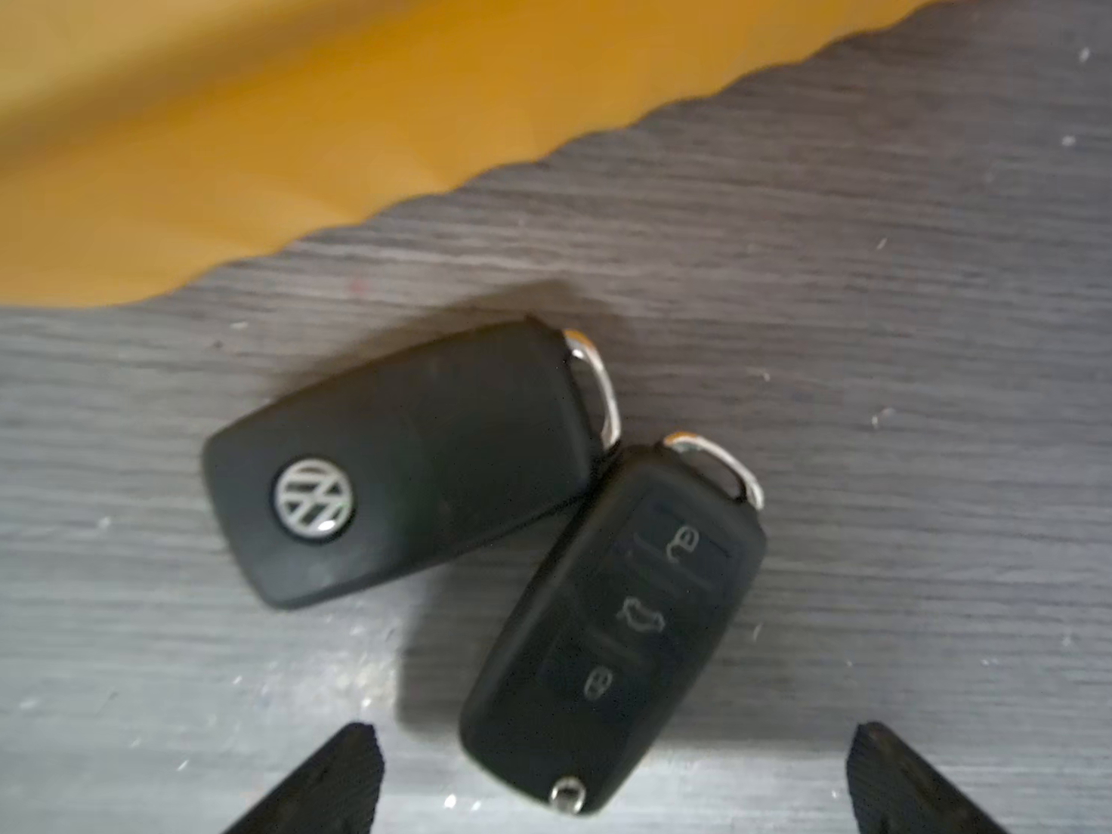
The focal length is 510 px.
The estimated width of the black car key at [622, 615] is 3 cm.
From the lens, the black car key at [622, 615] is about 9 cm away.
